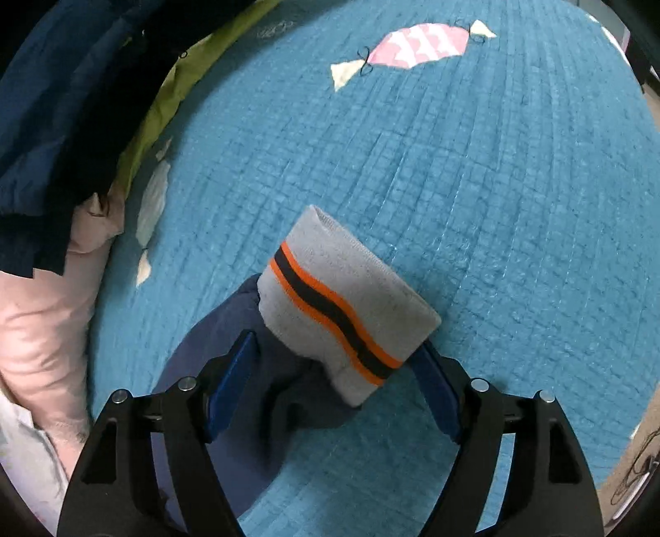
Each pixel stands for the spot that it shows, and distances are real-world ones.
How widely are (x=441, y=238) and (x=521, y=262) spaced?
46 mm

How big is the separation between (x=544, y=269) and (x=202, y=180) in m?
0.256

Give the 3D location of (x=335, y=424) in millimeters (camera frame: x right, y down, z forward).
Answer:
(3, 81, 115)

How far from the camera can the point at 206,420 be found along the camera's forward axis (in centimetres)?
6.3

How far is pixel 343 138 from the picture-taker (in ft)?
0.496

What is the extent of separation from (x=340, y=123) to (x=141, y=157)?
28.2 cm

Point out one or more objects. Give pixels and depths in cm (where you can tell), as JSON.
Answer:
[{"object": "bedspread", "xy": [495, 186], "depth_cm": 11.2}, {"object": "dark blue puffer jacket", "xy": [62, 103]}, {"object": "grey cuff", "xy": [351, 302]}, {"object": "pink pillow", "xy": [37, 331]}]

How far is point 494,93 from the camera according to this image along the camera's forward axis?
0.115 m

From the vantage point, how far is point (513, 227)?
10.6cm

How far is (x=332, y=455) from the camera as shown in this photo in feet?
0.379

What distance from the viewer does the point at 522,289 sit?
0.099m

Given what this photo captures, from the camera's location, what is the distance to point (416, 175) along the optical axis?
0.130 meters

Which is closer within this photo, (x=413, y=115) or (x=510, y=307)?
(x=510, y=307)

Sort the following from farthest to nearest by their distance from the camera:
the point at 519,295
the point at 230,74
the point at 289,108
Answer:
the point at 230,74
the point at 289,108
the point at 519,295

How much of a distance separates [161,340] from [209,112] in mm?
239

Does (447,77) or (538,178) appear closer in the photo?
(538,178)

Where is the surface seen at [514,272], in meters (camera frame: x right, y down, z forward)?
(0.092, 0.002, 0.102)

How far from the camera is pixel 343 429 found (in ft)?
0.385
